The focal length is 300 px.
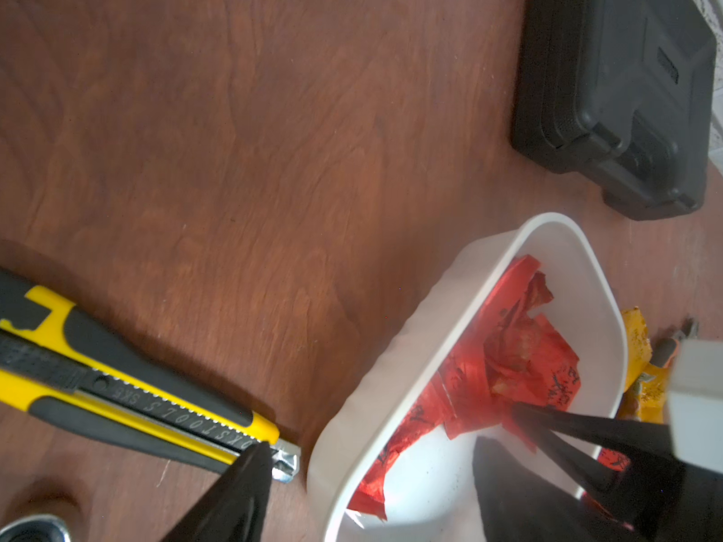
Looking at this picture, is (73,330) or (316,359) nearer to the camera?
(73,330)

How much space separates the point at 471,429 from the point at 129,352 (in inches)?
8.09

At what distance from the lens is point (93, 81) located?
0.15m

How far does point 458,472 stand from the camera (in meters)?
0.24

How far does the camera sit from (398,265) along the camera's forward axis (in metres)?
0.22

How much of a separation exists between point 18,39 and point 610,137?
0.35 meters

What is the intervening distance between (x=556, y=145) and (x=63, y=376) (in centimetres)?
33.1

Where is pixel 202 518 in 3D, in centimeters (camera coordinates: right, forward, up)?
(-3.3, 6.3, -4.8)

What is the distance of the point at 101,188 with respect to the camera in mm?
148

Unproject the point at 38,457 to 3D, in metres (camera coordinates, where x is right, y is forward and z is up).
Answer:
(-0.141, 0.138, -0.076)

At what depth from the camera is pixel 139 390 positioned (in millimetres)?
141

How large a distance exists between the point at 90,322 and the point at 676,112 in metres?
0.46

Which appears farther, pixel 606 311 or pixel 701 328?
pixel 701 328

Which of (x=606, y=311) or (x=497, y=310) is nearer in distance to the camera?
(x=497, y=310)

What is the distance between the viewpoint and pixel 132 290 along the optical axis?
0.15m

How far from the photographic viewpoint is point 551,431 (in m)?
0.19

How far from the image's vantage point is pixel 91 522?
14.5 centimetres

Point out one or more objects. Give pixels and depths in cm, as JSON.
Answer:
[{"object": "yellow-and-black utility knife", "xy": [89, 375], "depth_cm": 13.2}]
